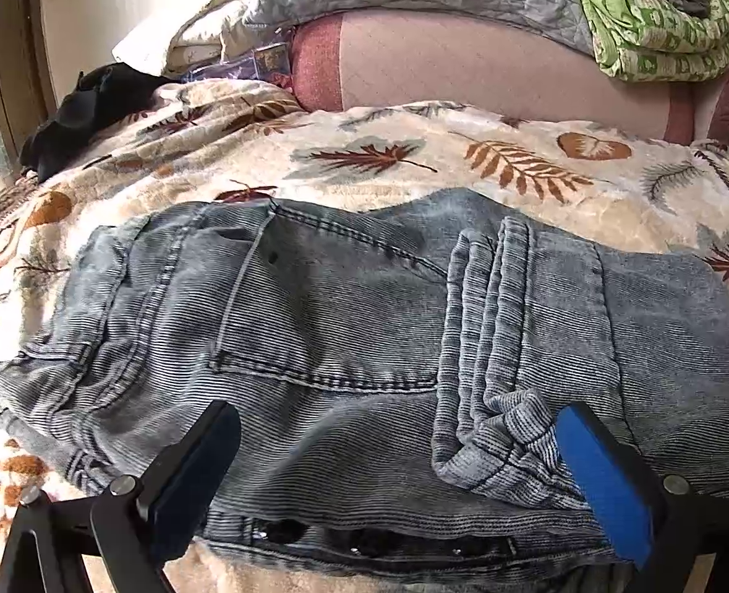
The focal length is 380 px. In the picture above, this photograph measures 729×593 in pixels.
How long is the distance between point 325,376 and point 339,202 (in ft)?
0.604

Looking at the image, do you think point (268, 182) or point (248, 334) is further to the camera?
point (268, 182)

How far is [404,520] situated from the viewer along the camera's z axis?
0.317 ft

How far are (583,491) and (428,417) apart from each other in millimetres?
73

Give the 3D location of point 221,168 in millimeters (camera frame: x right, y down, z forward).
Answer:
(-162, -142, 384)

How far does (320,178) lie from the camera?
338 mm

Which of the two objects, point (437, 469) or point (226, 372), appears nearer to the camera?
point (437, 469)

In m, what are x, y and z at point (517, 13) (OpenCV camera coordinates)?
(0.243, -0.474, 0.462)

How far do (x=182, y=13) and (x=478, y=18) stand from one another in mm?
552

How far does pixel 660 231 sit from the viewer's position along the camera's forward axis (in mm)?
254

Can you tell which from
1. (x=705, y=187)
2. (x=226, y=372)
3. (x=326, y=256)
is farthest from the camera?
(x=705, y=187)

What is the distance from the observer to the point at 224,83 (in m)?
0.553

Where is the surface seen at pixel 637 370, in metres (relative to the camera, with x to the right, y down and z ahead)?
(0.133, 0.037, 0.148)

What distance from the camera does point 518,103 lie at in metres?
0.541

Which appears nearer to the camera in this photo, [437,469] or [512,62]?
[437,469]

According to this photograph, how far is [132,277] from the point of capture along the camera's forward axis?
0.184 meters

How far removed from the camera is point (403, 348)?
0.570 ft

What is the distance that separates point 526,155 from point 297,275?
0.314m

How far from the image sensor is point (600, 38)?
16.14 inches

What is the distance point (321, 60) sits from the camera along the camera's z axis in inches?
21.60

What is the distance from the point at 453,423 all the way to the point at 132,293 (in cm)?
16.9

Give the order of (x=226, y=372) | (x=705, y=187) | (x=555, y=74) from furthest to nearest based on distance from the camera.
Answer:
(x=555, y=74) → (x=705, y=187) → (x=226, y=372)

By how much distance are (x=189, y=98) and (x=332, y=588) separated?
0.704 meters
